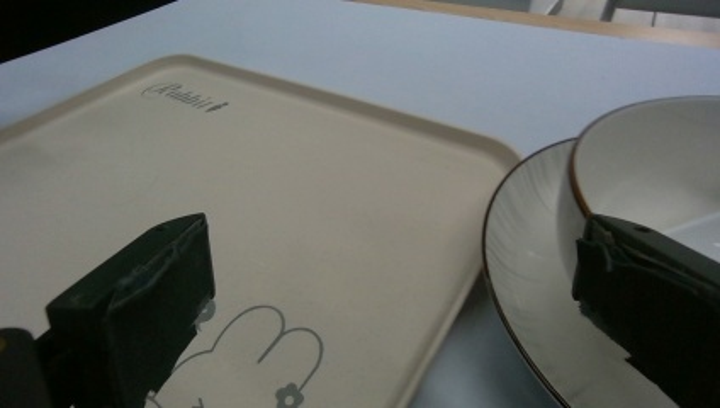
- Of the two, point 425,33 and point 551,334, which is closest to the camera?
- point 551,334
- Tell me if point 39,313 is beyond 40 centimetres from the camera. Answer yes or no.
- no
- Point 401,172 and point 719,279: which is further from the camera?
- point 401,172
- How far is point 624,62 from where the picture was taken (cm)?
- 31.9 centimetres
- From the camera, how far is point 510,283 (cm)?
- 15.8 centimetres
